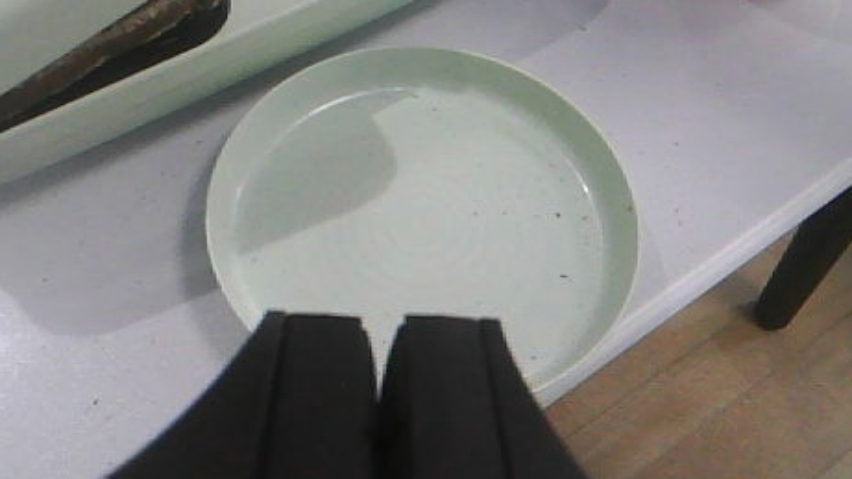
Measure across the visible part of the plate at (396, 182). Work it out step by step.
True size ≈ 18.3 cm
Opposite edges: (216, 166), (636, 247)
Apparent size = √((636 − 216)² + (247 − 166)²) = 428 px
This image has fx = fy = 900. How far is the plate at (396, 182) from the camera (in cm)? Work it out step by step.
Depth = focal length × true size ÷ apparent size = 900 × 18.3 ÷ 428 = 38.5 cm
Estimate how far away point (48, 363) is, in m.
0.359
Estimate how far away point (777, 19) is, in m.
0.495
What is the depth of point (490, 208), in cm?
40.7
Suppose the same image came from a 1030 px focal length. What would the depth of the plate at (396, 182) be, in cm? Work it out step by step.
Depth = focal length × true size ÷ apparent size = 1030 × 18.3 ÷ 428 = 44.0 cm
